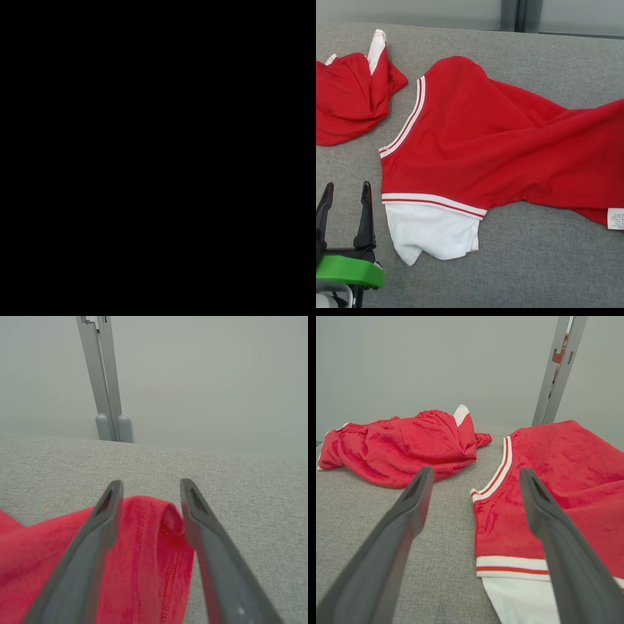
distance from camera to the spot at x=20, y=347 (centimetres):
50
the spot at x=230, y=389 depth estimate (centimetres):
51
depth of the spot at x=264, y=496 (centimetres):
23
